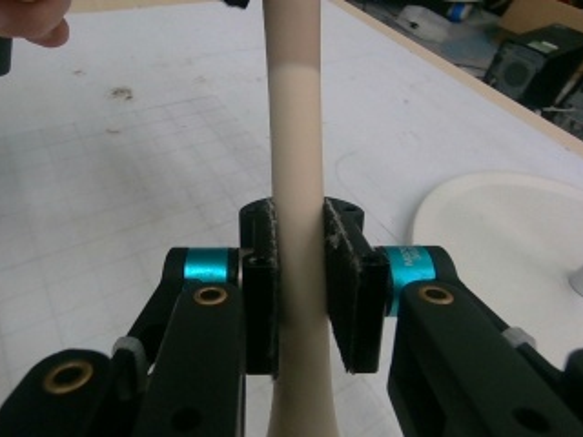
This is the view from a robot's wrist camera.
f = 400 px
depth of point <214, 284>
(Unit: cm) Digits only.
7.0
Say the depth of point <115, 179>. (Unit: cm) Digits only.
25.7
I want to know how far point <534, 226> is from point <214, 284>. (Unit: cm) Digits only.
27.4
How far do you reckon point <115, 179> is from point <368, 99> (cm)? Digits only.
24.7
